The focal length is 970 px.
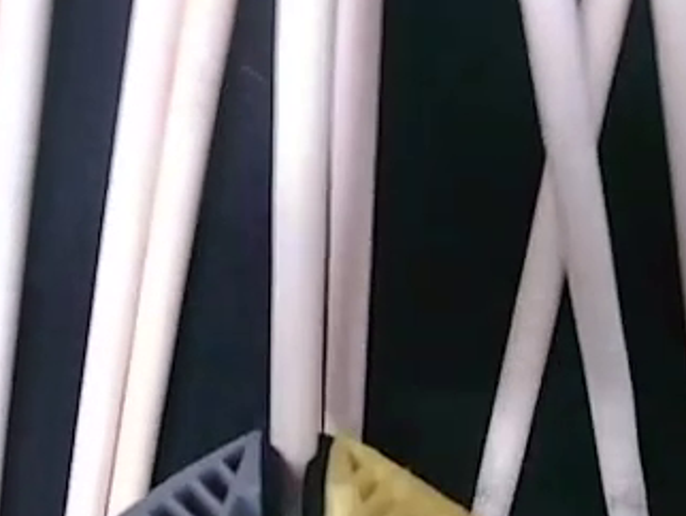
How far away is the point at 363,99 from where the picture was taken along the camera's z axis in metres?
0.12

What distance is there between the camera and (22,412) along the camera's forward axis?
13.2 cm

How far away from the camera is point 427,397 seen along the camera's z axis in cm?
13.6

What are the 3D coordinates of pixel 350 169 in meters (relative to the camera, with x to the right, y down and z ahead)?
(0.001, -0.011, 0.123)

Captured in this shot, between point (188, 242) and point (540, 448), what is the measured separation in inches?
2.27

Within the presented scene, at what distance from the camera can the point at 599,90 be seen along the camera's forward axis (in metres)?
0.12

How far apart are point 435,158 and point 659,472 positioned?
0.187ft

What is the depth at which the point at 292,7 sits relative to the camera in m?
0.11

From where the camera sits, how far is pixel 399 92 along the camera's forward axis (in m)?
0.12

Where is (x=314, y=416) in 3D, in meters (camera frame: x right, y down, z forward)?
(-0.004, 0.022, 0.132)

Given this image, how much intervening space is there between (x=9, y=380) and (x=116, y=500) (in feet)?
0.08

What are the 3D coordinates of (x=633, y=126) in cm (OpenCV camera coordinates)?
(3.5, -1.6, 11.8)

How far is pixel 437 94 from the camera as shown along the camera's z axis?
11.9 cm

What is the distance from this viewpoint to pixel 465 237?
0.13 m

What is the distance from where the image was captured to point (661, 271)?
126 millimetres

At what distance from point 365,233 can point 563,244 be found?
0.03 m

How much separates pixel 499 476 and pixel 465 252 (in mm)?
35
